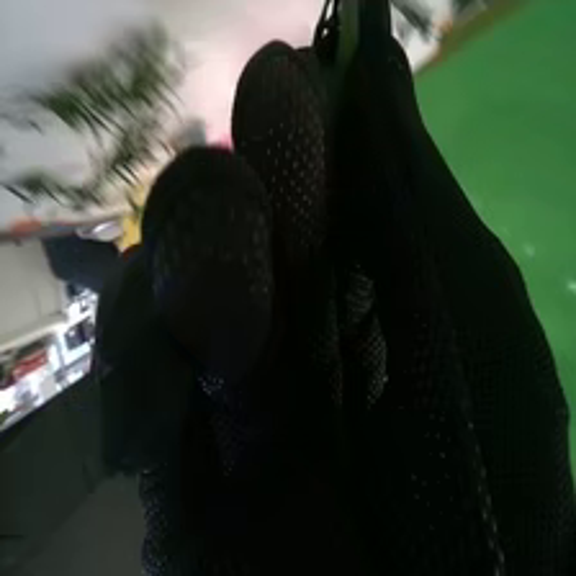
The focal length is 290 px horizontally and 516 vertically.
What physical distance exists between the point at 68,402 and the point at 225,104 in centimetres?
69.2

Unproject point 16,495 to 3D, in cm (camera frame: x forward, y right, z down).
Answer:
(57.1, -54.1, 23.2)

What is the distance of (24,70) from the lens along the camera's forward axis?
10.6 cm

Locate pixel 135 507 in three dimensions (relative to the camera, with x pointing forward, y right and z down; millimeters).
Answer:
(741, -401, 321)

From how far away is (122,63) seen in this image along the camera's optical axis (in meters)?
0.124

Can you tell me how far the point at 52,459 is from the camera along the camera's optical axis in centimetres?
62.3

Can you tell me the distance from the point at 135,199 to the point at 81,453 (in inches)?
23.58

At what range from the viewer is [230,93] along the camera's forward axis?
0.199m

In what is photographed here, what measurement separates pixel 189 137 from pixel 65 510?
66.8cm

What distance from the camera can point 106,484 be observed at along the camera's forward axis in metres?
0.695

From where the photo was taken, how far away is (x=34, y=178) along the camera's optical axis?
0.524 ft

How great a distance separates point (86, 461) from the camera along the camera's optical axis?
669 mm

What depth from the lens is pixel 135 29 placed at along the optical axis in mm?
114

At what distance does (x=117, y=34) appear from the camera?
0.111m

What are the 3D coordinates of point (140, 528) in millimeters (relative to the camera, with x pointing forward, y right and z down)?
(743, -388, 352)
